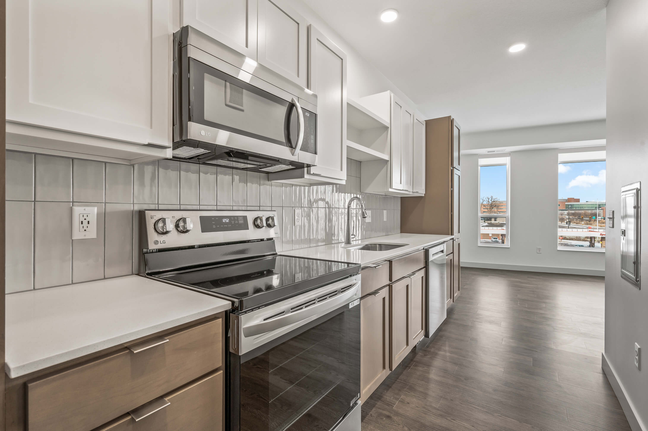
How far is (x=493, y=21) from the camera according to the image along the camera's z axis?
2.59 metres

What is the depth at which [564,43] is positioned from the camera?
9.68 ft

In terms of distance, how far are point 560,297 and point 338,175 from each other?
4.07 metres

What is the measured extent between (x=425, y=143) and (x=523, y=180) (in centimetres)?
360

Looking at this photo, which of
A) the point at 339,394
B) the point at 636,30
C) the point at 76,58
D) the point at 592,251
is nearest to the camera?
the point at 76,58

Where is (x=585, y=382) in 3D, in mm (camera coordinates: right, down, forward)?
(1772, 1132, 2090)

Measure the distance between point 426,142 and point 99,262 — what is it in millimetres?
3533

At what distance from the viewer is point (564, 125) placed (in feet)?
18.0

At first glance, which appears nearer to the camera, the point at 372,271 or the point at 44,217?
the point at 44,217

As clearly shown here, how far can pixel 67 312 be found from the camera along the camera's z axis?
819 mm

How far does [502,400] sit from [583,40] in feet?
10.7

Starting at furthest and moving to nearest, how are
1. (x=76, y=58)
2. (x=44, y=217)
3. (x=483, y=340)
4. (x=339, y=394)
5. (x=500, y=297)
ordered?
(x=500, y=297), (x=483, y=340), (x=339, y=394), (x=44, y=217), (x=76, y=58)

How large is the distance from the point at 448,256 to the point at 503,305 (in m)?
1.27

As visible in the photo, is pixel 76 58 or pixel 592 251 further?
pixel 592 251

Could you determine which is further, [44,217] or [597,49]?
[597,49]

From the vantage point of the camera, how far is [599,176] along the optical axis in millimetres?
5672

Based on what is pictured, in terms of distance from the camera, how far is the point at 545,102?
4.50 m

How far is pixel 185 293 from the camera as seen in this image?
101 cm

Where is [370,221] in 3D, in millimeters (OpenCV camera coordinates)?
(470, 58, 3141)

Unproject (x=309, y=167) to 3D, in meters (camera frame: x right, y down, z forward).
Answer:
(-0.08, -0.27, 1.75)

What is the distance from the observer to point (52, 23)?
830 millimetres

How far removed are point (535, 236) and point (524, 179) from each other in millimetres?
1138

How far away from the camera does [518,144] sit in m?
5.80
